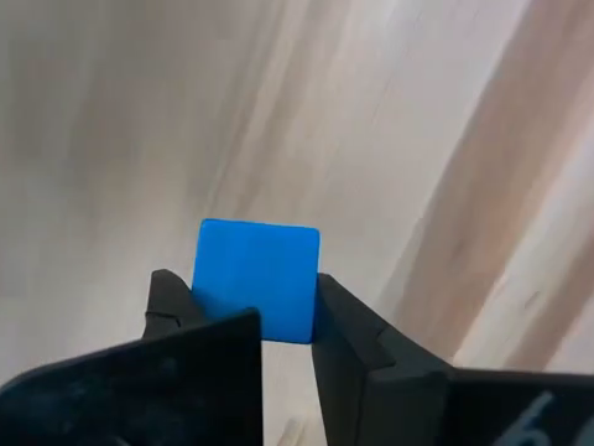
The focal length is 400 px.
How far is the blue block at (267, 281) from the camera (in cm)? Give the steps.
True size ≈ 2.8 cm
Endpoints: (193, 275), (315, 286)
Size in pixels = √((315 - 193)² + (286 - 275)²) = 122 px
Depth = focal length · true size / size in pixels = 400 · 2.8 / 122 = 9.2 cm
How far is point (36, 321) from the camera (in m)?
0.154
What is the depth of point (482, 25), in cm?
13.6
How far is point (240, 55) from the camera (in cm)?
13.4
